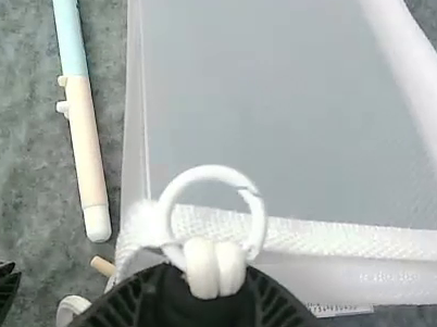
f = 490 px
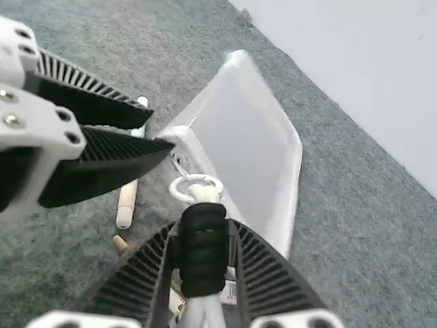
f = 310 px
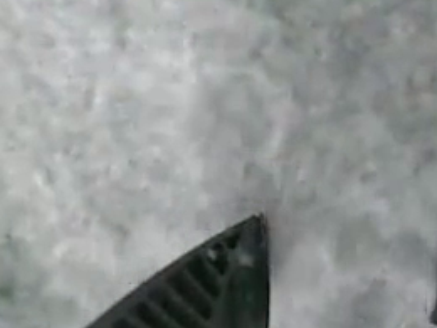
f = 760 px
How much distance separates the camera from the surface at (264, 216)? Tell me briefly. Depth: 0.123 meters.
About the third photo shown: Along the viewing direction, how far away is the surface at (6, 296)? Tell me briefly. The surface at (6, 296) sits about 0.139 meters away.
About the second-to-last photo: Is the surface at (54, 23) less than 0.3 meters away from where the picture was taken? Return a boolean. False
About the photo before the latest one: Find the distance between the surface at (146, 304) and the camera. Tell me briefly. Roughly 0.082 meters.
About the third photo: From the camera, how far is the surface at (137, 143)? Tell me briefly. The surface at (137, 143) sits about 0.122 meters away.
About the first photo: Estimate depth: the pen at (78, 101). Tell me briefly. About 0.276 meters from the camera.
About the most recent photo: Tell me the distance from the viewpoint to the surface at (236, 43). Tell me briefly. 0.112 meters from the camera.
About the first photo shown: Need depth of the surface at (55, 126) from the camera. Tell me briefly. Roughly 0.276 meters from the viewpoint.
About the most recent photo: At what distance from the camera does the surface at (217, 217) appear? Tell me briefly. About 0.125 meters.
